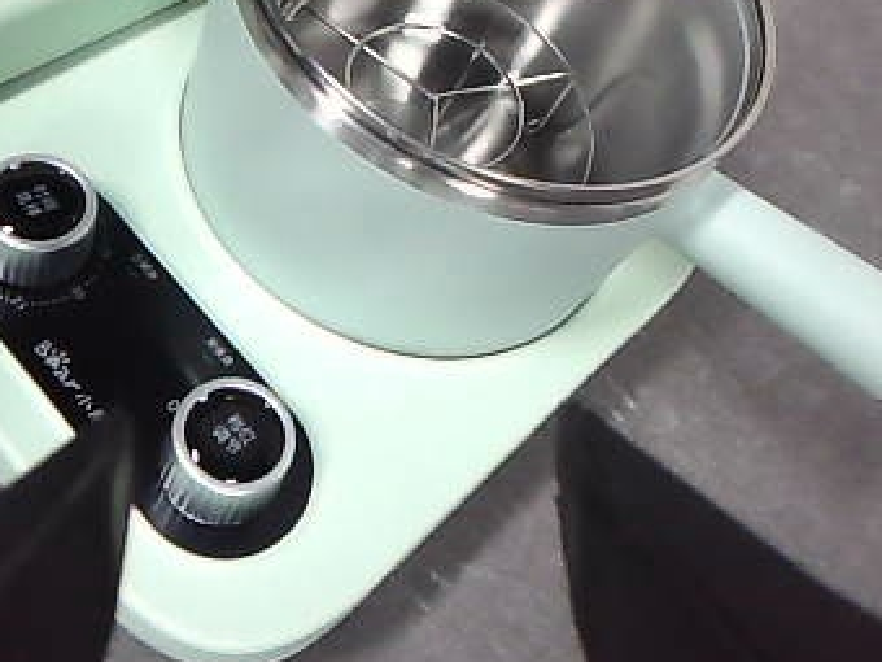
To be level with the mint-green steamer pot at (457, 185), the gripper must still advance 160 millimetres.
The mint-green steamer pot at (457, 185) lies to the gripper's right.
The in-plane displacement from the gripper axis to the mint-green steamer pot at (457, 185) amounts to 28 millimetres right and 35 millimetres down.
